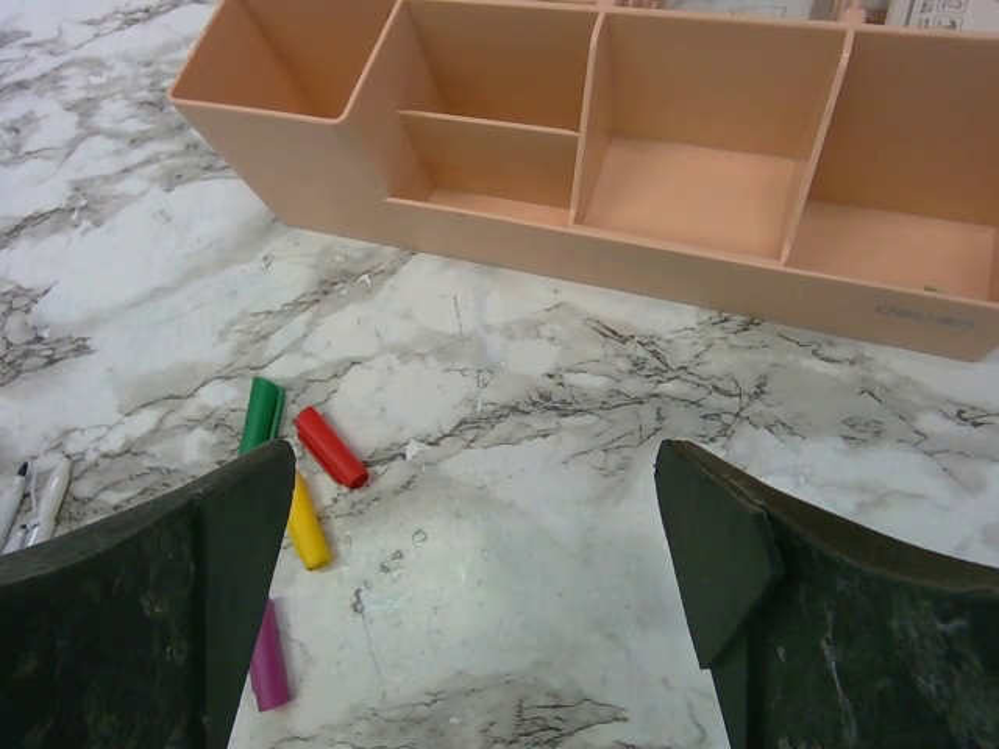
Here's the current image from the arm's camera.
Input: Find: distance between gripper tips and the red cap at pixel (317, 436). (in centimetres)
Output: 14 cm
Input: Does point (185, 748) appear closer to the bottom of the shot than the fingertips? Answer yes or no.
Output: yes
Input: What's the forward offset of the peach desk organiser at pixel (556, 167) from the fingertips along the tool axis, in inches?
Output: 6 in
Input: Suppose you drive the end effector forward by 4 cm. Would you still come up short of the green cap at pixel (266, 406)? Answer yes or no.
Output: yes
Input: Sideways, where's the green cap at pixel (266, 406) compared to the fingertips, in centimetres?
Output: 10 cm left
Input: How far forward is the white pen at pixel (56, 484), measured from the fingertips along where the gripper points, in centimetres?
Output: 7 cm
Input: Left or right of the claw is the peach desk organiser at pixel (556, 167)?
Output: right
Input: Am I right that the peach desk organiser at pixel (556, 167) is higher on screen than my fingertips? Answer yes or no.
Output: yes
